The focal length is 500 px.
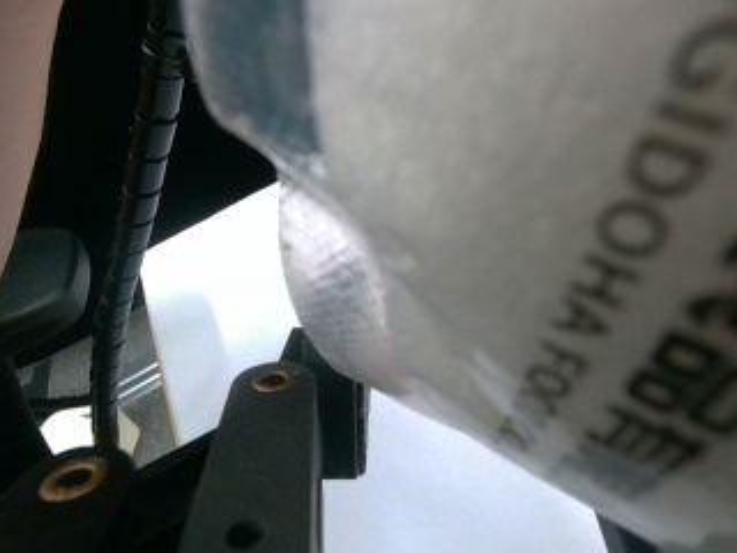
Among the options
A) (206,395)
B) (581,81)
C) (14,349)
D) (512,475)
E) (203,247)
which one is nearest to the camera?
(581,81)

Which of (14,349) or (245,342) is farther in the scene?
(245,342)

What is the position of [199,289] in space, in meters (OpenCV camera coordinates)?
(-0.118, 0.009, 0.359)

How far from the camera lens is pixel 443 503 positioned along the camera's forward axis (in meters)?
0.207

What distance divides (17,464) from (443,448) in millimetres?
249

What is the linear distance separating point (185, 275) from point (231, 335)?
8.3 centimetres

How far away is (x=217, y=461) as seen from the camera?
0.065 metres

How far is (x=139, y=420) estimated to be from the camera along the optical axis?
1204 mm

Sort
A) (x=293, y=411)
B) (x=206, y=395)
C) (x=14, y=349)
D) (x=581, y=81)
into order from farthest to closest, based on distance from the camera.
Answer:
(x=206, y=395), (x=14, y=349), (x=293, y=411), (x=581, y=81)

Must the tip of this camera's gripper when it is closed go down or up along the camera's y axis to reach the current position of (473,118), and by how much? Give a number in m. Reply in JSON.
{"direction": "up", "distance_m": 0.020}

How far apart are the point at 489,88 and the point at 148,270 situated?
0.392 meters

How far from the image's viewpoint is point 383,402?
0.248 meters

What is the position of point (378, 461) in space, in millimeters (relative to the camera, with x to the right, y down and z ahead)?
(5, 85, 229)

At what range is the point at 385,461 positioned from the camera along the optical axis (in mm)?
228

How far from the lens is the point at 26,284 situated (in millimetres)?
244

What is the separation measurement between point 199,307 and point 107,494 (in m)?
0.292

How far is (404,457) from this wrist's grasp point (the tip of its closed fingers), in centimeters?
13.7

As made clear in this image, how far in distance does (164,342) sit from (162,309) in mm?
32

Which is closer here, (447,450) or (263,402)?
(263,402)

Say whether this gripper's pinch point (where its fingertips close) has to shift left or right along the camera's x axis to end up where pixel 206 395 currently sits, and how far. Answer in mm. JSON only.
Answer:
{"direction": "left", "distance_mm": 107}

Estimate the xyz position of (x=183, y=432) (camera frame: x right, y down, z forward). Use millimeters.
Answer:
(-101, 85, 279)

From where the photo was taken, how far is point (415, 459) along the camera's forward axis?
0.223 meters

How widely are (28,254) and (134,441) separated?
40.72 inches

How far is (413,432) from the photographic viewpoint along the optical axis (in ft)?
0.763

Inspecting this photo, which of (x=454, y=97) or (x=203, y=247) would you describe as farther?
(x=203, y=247)

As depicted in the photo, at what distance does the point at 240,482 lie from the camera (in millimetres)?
62

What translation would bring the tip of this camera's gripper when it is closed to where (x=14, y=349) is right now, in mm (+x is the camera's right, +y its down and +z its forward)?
(-176, 27, 124)
